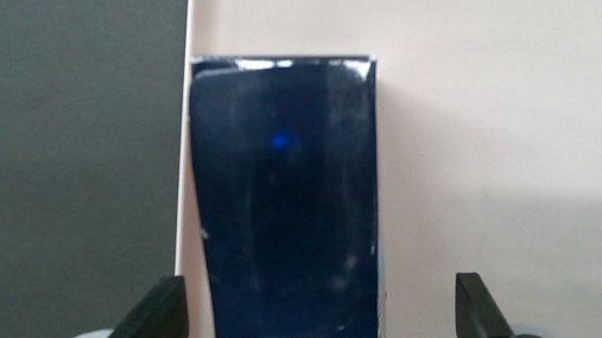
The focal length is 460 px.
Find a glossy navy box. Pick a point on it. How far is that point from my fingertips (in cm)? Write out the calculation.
Where the fingertips would meet: at (317, 274), depth ≈ 16.3 cm
Glossy navy box: at (283, 127), depth ≈ 13.8 cm
Ahead = object depth - fingertip depth = 13.8 - 16.3 = -2.5 cm
Right of the fingertips ≈ -0.8 cm
Down from the fingertips ≈ -5.2 cm
Total distance = √(ahead² + right² + down²) = √((-2.5)² + (-0.8)² + (-5.2)²) = 5.8 cm
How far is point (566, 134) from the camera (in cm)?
22.5
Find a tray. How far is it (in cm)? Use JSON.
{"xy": [552, 102], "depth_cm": 22.4}
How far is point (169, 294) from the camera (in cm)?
13.5
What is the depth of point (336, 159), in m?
0.140
